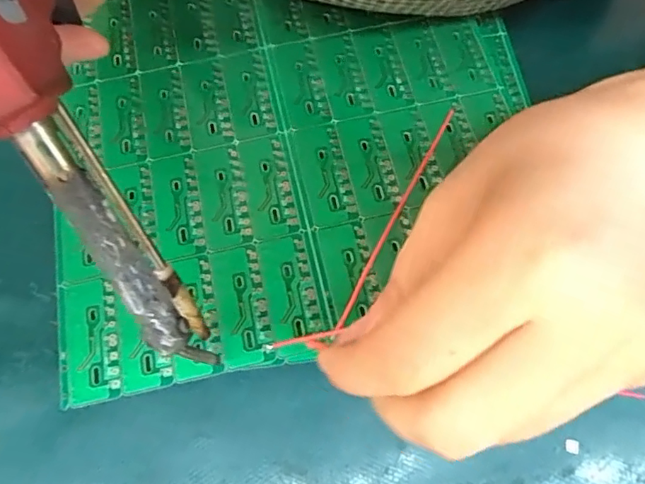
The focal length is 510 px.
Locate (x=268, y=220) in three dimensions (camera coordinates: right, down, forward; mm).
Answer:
(-24, -10, 221)

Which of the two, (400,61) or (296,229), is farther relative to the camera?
(400,61)

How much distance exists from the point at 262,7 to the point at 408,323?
0.194m

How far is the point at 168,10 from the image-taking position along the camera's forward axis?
0.814 feet

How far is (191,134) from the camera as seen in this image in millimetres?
230

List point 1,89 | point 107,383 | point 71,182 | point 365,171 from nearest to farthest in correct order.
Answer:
point 1,89
point 71,182
point 107,383
point 365,171

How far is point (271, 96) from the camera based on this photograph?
9.30 inches

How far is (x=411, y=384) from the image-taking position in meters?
0.127

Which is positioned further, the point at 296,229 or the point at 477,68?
the point at 477,68

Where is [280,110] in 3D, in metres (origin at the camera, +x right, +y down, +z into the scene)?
(-0.020, -0.062, 0.235)

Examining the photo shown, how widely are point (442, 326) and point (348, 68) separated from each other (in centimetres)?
16.0

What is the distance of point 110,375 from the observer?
203mm

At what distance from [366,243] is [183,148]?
93 millimetres

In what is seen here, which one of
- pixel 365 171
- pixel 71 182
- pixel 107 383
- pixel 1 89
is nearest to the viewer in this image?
pixel 1 89

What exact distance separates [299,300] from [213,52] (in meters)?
0.128

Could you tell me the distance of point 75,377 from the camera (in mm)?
203

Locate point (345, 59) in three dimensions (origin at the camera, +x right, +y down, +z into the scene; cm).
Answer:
(1.1, -9.0, 24.3)

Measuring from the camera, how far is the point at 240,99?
0.770 feet

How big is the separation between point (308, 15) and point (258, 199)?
101 mm

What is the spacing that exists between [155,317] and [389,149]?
4.95 inches

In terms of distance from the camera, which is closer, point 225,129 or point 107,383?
point 107,383

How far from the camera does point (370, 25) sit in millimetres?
249

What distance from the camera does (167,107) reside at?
0.233 metres
